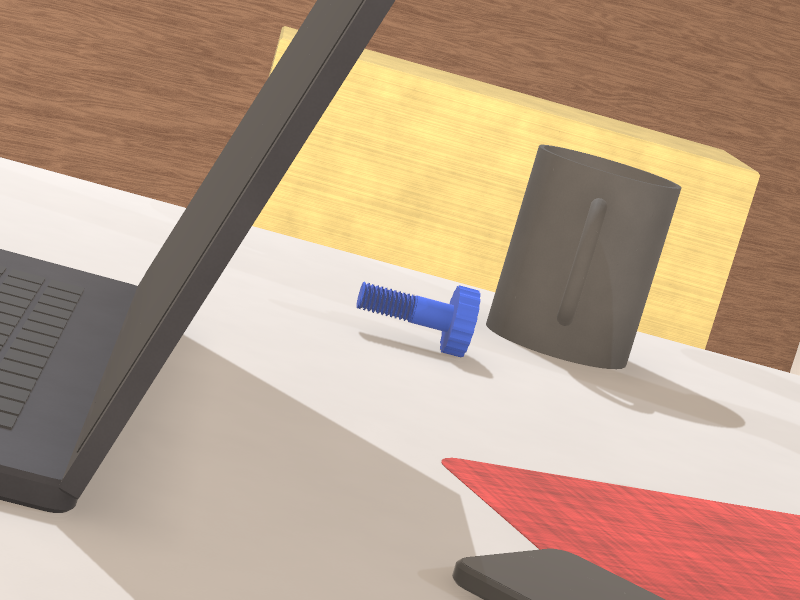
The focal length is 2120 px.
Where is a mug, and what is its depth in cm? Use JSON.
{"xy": [582, 257], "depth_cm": 120.4}
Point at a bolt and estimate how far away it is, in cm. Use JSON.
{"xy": [429, 313], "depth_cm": 116.0}
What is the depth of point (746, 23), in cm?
511.1
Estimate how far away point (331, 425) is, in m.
0.94
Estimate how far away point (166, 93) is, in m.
4.34
